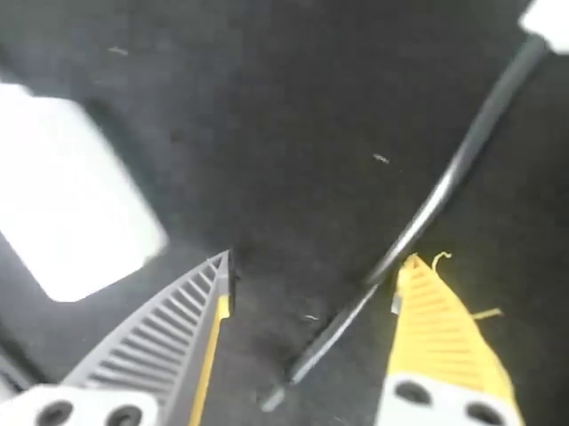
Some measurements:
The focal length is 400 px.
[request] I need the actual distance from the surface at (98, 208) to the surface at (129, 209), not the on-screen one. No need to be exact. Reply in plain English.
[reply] About 8 mm.
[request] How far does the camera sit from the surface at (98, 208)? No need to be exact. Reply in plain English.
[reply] Depth: 109 mm.
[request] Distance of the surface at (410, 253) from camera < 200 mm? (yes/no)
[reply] yes
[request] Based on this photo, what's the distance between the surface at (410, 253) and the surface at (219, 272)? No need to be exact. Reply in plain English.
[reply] Best guess: 56 mm.
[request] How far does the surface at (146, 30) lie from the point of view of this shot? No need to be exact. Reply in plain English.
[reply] Estimated at 114 mm.
